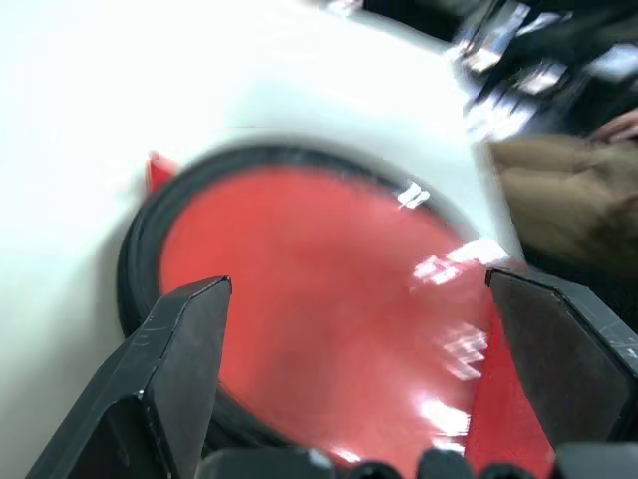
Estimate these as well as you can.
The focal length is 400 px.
Of the red case at (319, 300) and point (599, 382), the more remote from the camera is the red case at (319, 300).
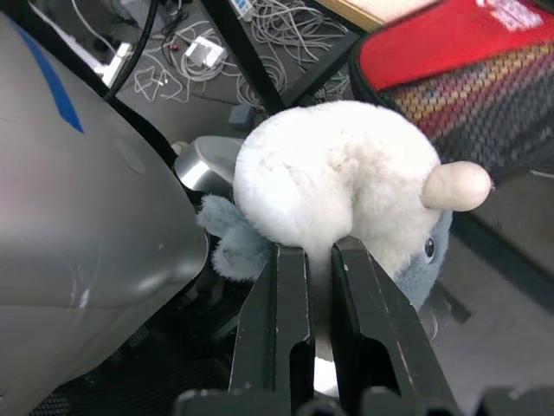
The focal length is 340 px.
Of point (433, 256) and point (331, 190), the more remote from the camera is point (433, 256).
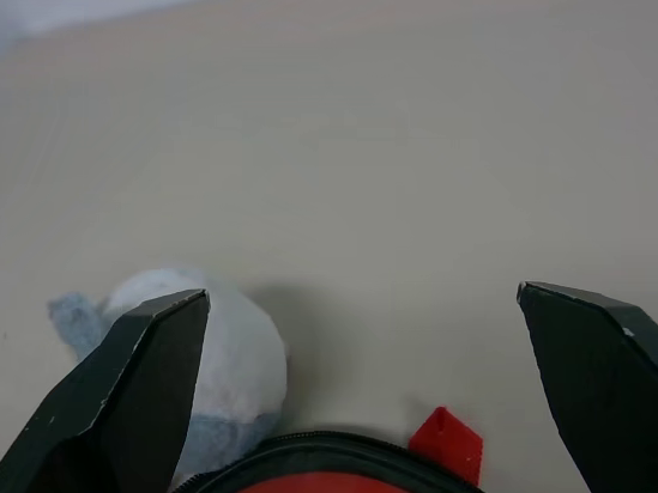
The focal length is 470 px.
Of point (605, 373) and the small ball at (212, 364), the more remote from the camera is the small ball at (212, 364).
